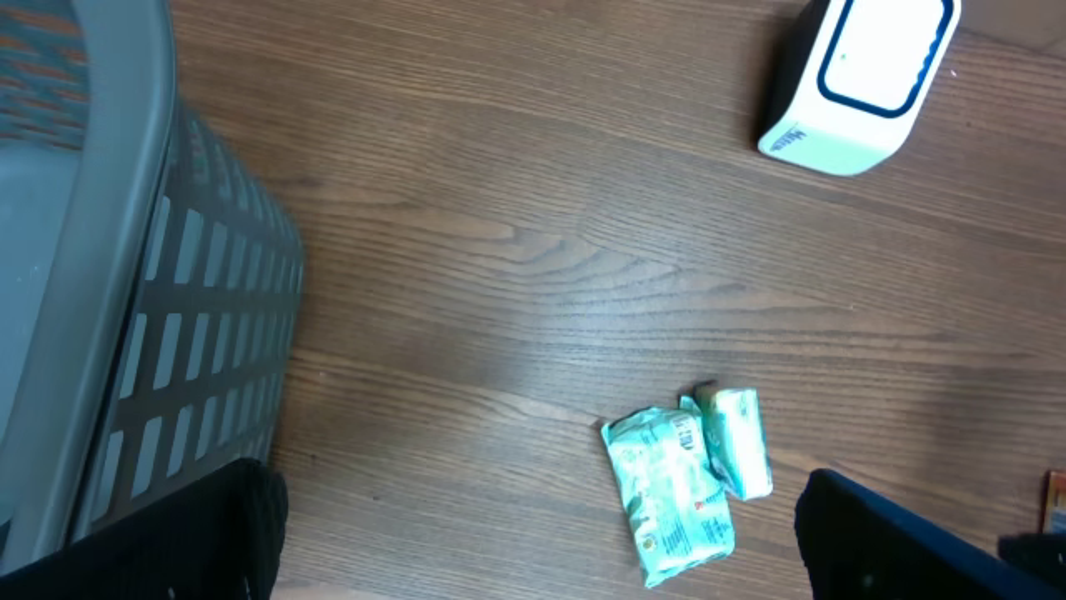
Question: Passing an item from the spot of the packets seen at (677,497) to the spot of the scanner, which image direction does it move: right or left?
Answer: right

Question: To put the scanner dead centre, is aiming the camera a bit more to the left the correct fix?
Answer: no

